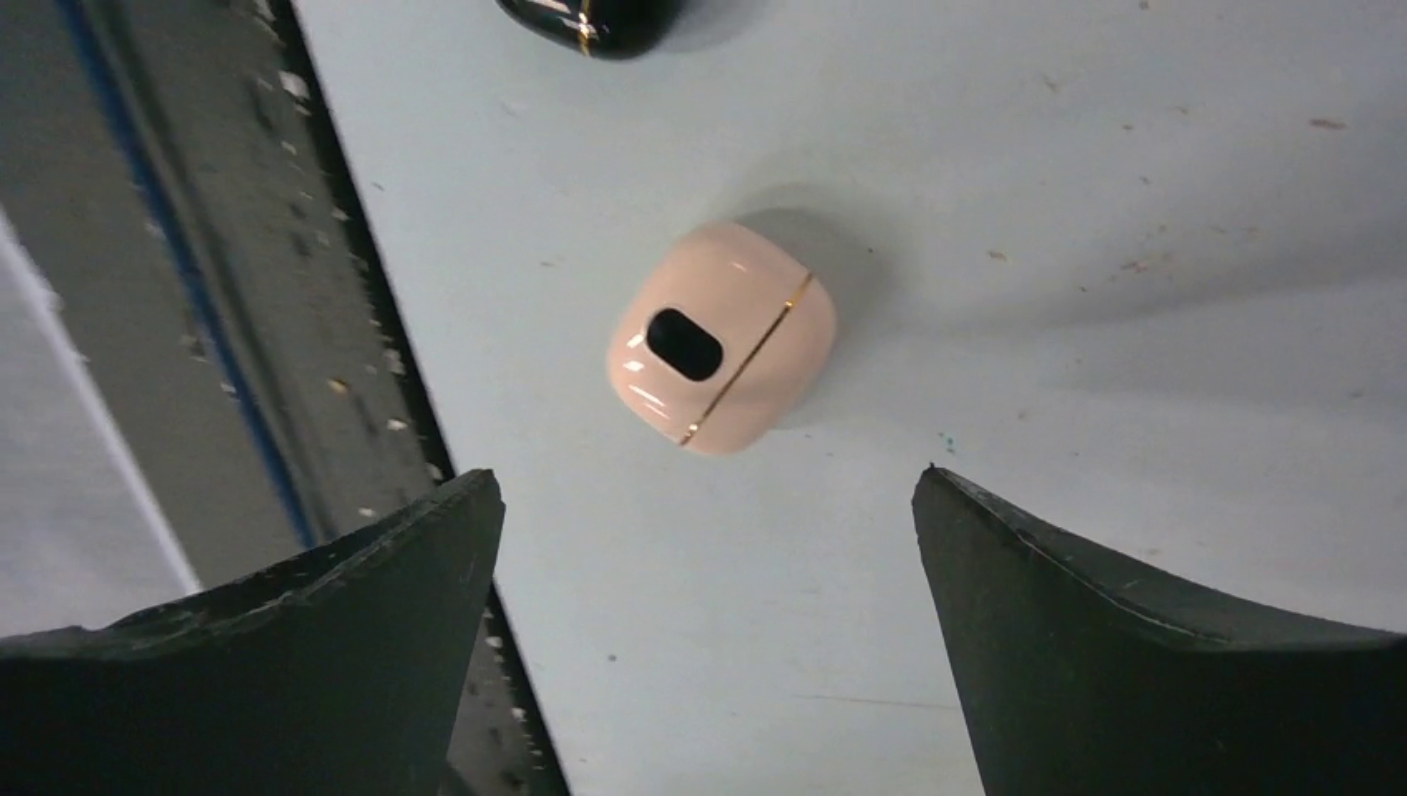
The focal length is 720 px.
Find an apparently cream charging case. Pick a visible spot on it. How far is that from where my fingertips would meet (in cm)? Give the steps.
Where the fingertips would meet: pixel (706, 483), depth ≈ 14.9 cm
Apparently cream charging case: pixel (725, 335), depth ≈ 15.9 cm
Ahead = object depth - fingertip depth = 15.9 - 14.9 = 1.0 cm
Right of the fingertips ≈ 0.4 cm
Down from the fingertips ≈ -3.2 cm
Distance = sqrt(ahead^2 + right^2 + down^2) = sqrt(1.0^2 + 0.4^2 + (-3.2)^2) = 3.4 cm
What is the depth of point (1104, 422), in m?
0.17
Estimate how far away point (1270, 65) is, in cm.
13.4
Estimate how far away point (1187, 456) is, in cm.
16.7
